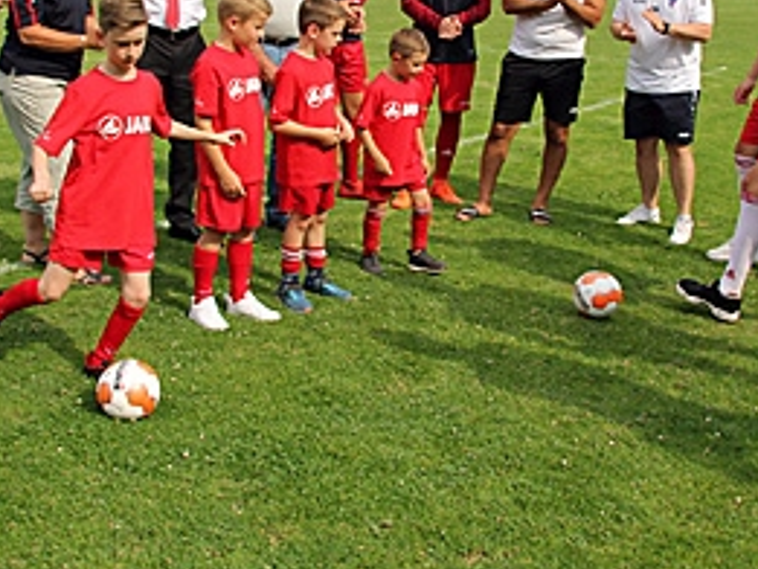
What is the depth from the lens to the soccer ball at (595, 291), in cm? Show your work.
Edge pixels: (573, 294), (623, 294)
Real span parallel to the image plane: about 29.4 cm
Apparent span = 623 - 573 = 50 px
Focal length: about 990 px
Distance from the camera = focal length * real span / apparent span = 990 * 29.4 / 50 = 582.1 cm
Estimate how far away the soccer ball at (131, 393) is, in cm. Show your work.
Edge pixels: (94, 390), (161, 390)
Real span parallel to the image plane: about 29.2 cm
Apparent span = 161 - 94 = 67 px
Distance from the camera = focal length * real span / apparent span = 990 * 29.2 / 67 = 431.5 cm
